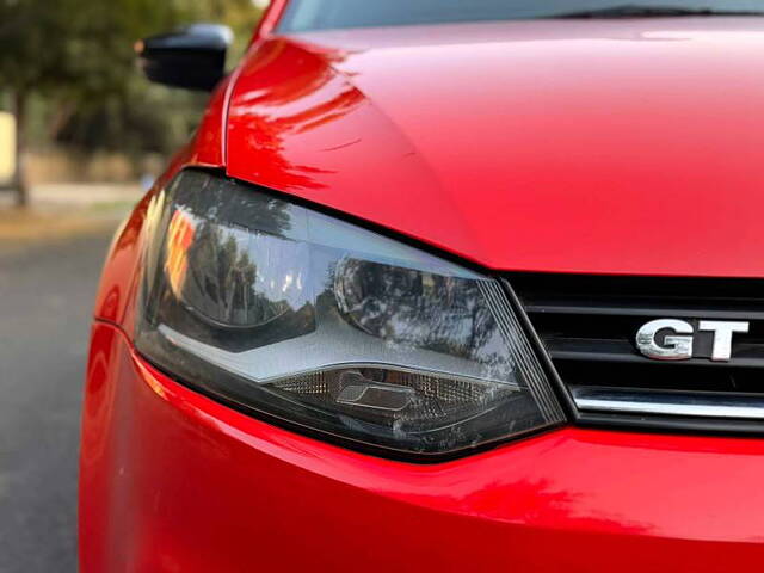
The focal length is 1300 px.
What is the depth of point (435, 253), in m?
1.50
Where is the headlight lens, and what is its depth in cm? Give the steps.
Location: (333, 325)
Edge pixels: (147, 253), (562, 414)
Apparent size = sqrt((562 - 147)^2 + (414 - 253)^2) = 445 px
Physical size: about 51.6 cm
Distance = focal length * physical size / apparent size = 1300 * 51.6 / 445 = 150.7 cm
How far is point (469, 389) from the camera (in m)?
1.49
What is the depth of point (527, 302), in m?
1.49
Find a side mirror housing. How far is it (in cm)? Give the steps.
Location: (186, 56)
Edge pixels: (139, 62), (227, 50)
Apparent size = sqrt((227 - 139)^2 + (62 - 50)^2) = 89 px
Physical size: about 16.7 cm
Distance = focal length * physical size / apparent size = 1300 * 16.7 / 89 = 243.9 cm
